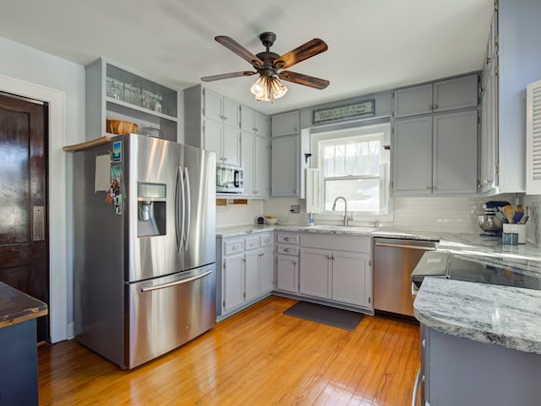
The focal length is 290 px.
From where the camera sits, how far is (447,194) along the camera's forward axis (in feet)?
10.4

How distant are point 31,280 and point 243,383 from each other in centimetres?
195

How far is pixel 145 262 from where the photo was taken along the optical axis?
7.32 ft

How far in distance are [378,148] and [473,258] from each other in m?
2.29

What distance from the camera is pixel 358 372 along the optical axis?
2218 mm

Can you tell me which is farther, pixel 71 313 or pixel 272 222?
pixel 272 222

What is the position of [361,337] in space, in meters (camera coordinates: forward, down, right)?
(2.79, 1.26, 0.85)

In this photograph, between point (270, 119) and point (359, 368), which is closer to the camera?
point (359, 368)

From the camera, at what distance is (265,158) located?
4.29 meters

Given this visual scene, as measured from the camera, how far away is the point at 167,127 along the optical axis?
3347 millimetres

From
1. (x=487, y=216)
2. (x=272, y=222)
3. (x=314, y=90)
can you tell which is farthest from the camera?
(x=272, y=222)

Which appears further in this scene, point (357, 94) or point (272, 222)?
point (272, 222)

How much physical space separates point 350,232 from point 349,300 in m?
0.78

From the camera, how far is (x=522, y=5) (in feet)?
5.75

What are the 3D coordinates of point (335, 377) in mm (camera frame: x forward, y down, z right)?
(2153, 1261, 466)

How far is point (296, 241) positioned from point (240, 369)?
1778 millimetres

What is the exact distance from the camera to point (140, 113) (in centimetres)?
306

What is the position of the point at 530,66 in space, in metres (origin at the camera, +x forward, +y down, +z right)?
(1.72, -0.78, 1.47)

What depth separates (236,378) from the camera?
2.10m

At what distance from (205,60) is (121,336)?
240 cm

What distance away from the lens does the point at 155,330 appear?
90.6 inches

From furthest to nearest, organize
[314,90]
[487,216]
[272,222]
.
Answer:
[272,222], [314,90], [487,216]

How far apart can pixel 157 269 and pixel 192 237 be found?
0.43 metres
